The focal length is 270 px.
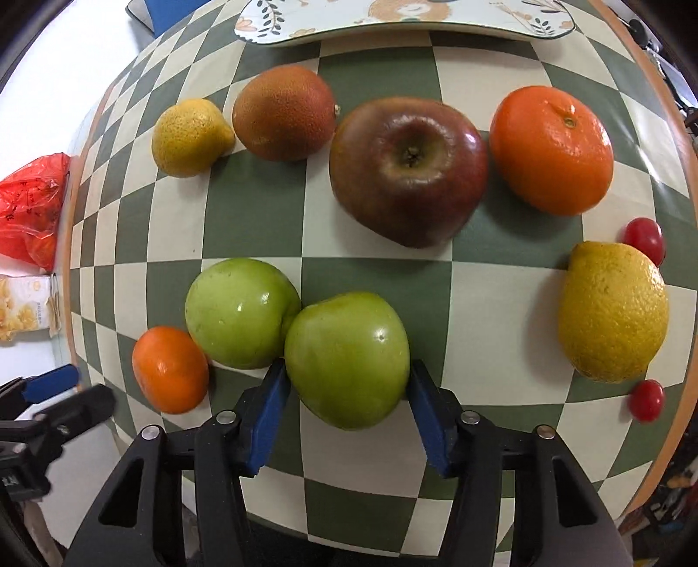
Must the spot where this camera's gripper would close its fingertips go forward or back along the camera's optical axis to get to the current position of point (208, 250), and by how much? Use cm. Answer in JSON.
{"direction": "forward", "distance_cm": 3.1}

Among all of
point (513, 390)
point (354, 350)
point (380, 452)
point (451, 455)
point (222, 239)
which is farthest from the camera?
point (222, 239)

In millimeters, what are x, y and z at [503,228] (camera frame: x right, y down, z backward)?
(76, -33, -112)

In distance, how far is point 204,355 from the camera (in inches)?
6.06

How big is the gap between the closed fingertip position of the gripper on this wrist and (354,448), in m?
0.055

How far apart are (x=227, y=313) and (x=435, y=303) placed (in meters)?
0.095

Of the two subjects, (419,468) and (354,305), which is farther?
(419,468)

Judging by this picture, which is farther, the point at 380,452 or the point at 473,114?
the point at 380,452

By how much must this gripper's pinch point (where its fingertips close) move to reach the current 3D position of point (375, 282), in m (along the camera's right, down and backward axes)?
(0.013, -0.043, -0.002)

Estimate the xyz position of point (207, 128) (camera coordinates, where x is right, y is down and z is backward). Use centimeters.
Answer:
(-8.3, -10.0, -12.2)

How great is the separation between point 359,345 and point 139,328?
21.7cm

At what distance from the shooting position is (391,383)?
0.322ft

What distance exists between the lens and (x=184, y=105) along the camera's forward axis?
11.0cm

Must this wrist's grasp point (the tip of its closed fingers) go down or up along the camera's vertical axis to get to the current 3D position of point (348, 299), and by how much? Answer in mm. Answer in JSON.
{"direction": "up", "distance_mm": 35}

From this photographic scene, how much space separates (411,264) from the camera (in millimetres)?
126

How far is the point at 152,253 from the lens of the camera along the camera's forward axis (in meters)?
0.180

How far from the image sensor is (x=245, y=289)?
108mm

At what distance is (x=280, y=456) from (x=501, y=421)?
0.141 metres

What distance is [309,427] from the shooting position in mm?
147

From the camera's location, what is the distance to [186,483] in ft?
0.633

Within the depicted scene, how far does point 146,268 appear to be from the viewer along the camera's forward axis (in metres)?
0.183

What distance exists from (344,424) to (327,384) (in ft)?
0.072

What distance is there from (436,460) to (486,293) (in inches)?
3.16

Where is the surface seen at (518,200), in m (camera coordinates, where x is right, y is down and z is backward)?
(0.086, -0.048, -0.109)

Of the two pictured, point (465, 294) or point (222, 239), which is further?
point (222, 239)

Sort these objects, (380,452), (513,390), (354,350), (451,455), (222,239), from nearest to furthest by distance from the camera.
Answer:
(451,455) → (354,350) → (513,390) → (380,452) → (222,239)

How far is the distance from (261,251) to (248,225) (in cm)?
2.0
